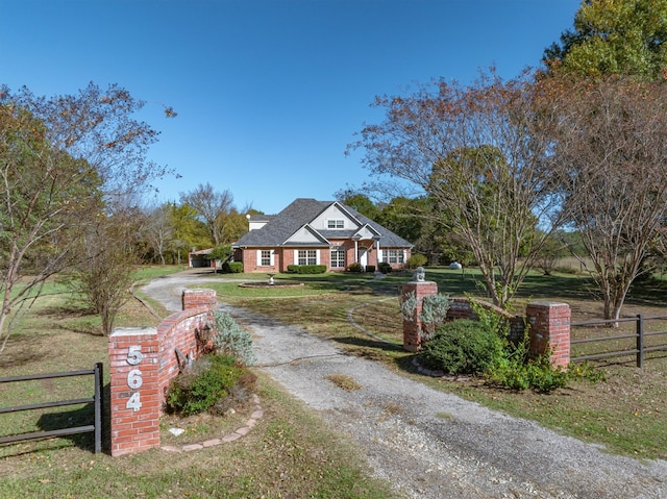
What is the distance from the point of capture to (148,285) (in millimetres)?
24562

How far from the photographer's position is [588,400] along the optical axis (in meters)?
6.17

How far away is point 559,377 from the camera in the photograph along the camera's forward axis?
255 inches

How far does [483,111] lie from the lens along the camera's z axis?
10.5 m

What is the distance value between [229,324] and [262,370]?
1543mm

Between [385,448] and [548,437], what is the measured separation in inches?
78.3

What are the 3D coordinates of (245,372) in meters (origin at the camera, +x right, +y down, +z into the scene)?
(-1.30, 1.82, 6.14)

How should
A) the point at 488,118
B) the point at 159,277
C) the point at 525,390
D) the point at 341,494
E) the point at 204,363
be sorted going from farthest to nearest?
1. the point at 159,277
2. the point at 488,118
3. the point at 525,390
4. the point at 204,363
5. the point at 341,494

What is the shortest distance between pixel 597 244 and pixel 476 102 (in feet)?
19.1

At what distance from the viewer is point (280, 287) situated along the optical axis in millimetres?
22594

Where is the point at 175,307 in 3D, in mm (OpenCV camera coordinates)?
(-5948, 2199, 15656)

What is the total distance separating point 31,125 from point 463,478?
7707 millimetres

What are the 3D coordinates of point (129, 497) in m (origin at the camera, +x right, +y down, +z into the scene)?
(-1.76, 2.14, 3.58)

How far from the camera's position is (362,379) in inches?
282

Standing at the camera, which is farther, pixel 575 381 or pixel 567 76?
pixel 567 76

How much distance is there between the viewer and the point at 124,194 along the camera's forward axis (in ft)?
28.1

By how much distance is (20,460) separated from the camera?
4.25 meters

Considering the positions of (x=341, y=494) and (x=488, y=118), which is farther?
(x=488, y=118)

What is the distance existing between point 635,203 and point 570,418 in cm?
835

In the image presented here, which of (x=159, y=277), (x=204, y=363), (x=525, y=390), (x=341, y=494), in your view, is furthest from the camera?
(x=159, y=277)

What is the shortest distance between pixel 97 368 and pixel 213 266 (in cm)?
4035

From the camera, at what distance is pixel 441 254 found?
140 feet

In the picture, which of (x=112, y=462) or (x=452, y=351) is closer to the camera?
(x=112, y=462)
